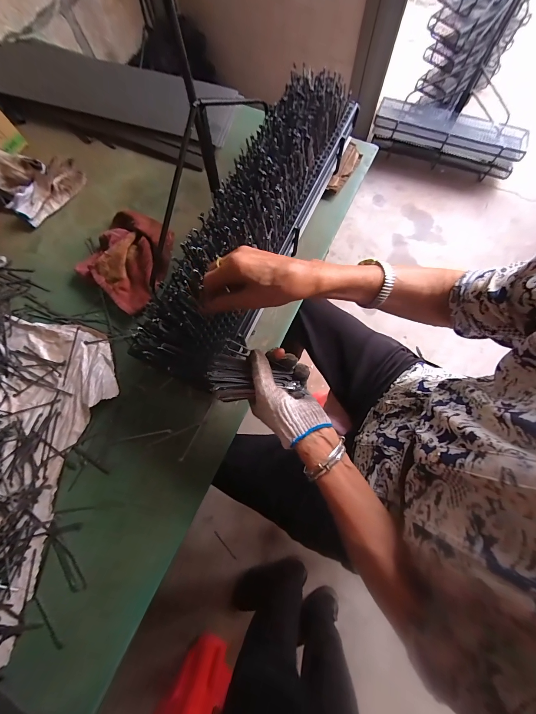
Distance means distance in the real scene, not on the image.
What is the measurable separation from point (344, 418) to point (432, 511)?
1.104 feet

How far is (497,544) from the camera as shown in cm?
19.0

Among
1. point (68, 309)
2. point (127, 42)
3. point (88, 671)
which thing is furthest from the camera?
point (127, 42)

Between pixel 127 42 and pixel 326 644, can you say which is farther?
pixel 127 42

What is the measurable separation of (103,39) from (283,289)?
4.586 feet

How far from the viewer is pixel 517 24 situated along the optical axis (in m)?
1.34

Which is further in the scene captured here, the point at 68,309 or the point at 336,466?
the point at 68,309

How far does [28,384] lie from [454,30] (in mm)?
1972

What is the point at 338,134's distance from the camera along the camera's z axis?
0.54m

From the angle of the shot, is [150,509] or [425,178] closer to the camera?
[150,509]

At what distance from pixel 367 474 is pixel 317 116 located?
588 mm

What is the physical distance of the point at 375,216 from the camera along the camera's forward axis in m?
1.31

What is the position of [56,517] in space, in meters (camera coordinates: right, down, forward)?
(-0.332, 0.252, 0.448)

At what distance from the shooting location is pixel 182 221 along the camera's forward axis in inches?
23.24

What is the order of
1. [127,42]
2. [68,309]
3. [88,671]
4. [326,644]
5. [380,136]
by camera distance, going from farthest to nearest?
1. [380,136]
2. [127,42]
3. [326,644]
4. [68,309]
5. [88,671]

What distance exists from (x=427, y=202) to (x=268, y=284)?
138.8 cm

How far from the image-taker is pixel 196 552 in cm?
88.8

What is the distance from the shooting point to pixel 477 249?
1292 millimetres

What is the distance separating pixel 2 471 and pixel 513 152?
6.337 ft

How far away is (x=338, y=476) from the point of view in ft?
1.05

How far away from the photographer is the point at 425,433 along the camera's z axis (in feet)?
1.02

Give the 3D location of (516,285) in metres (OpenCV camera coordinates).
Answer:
(0.244, -0.070, 0.280)

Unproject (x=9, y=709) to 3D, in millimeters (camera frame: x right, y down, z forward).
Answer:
(-329, 450, 364)
